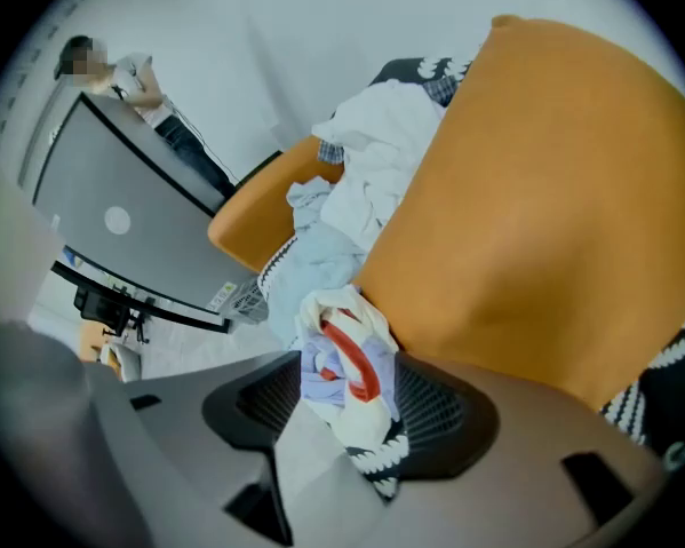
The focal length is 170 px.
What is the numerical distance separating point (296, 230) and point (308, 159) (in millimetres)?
175

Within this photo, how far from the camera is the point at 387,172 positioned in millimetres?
255

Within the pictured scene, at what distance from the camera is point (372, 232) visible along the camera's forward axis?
0.28 metres

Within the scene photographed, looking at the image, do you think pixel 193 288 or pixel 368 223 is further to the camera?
pixel 193 288

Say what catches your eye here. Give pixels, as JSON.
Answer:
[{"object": "cloth", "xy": [343, 366]}]

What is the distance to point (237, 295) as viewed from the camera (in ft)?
2.12

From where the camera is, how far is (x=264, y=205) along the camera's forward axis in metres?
0.37

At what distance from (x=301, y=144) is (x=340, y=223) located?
24.1cm

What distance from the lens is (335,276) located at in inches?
12.22

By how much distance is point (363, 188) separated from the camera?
29.8 cm

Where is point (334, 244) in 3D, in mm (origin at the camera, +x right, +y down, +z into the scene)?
(-15, -57, 322)

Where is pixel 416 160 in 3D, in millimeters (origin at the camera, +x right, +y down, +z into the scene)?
(108, -166, 211)

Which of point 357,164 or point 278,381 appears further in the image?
point 357,164

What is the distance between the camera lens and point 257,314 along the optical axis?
2.540 ft

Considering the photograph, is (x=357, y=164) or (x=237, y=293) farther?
(x=237, y=293)

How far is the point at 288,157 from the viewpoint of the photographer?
352 millimetres

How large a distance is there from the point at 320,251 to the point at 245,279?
45.0cm

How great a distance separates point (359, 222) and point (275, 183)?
0.23m
